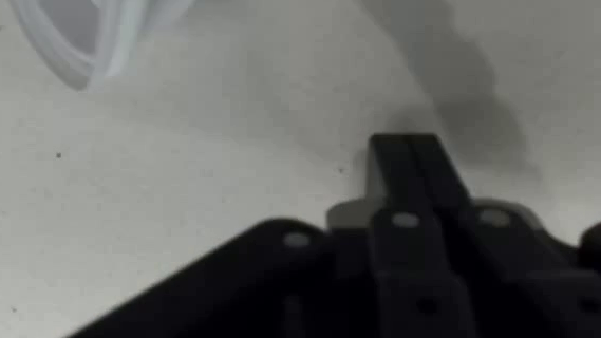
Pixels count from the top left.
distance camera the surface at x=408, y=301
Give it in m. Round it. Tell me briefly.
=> The surface at x=408, y=301 sits about 0.10 metres away.
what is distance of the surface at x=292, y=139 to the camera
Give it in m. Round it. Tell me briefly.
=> It's 0.18 metres away.
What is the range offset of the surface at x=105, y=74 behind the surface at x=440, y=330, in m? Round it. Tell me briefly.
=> My estimate is 0.08 metres.
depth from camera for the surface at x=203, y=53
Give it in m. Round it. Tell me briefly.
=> Somewhere near 0.18 metres.
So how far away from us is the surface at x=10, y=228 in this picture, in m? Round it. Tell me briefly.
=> Roughly 0.18 metres.
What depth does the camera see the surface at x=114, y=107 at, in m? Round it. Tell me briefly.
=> It's roughly 0.18 metres from the lens.
